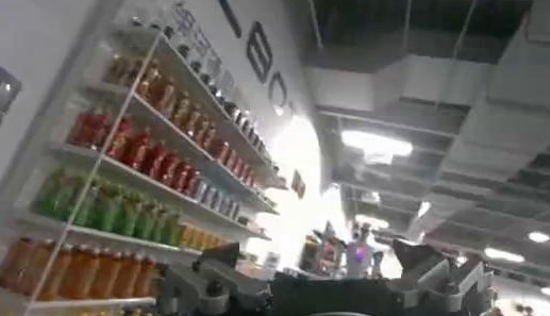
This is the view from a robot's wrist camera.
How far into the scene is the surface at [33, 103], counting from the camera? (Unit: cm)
Roughly 158.9cm.

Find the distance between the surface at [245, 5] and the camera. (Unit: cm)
Roughly 323.3cm.

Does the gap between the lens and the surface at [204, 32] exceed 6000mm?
No.

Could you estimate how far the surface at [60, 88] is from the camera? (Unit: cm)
Roughly 168.5cm.

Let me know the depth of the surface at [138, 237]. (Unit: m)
Roughly 1.936m.

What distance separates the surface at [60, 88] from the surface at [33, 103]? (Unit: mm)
Roughly 138mm.

